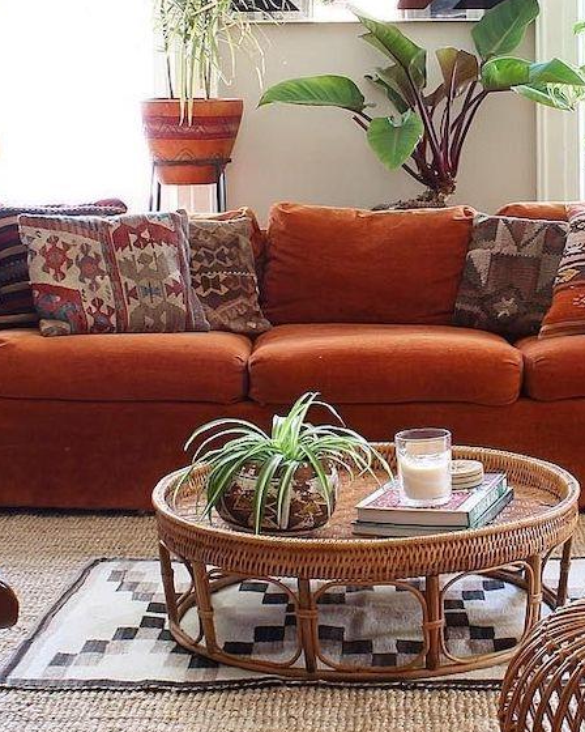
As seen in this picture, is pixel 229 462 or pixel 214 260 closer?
pixel 229 462

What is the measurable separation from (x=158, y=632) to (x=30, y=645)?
26 centimetres

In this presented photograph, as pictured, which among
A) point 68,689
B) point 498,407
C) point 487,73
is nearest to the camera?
point 68,689

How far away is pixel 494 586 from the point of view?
11.7ft

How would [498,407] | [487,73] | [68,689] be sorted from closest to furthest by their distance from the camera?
1. [68,689]
2. [498,407]
3. [487,73]

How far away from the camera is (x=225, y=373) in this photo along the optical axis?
4.15 m

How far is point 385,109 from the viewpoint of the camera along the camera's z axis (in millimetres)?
5340

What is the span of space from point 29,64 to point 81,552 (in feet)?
7.43

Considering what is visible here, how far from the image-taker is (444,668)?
119 inches

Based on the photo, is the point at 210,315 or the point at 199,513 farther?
the point at 210,315

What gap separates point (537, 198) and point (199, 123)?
3.82ft

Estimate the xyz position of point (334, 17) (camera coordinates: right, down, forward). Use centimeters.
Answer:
(14, -115, 531)

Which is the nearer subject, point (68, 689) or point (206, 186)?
point (68, 689)

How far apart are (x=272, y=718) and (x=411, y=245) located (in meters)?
2.06

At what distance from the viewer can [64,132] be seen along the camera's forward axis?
5.61m

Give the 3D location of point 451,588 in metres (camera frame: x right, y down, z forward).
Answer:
(0.35, 0.49, 3.56)

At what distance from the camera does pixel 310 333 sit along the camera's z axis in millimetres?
4392

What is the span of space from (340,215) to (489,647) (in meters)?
1.89

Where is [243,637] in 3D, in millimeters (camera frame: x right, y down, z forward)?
(-96, 540, 3283)

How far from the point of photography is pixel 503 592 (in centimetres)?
350

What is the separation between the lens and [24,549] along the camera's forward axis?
12.9ft

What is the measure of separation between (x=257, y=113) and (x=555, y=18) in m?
1.04

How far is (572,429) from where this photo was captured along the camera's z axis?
4079 millimetres
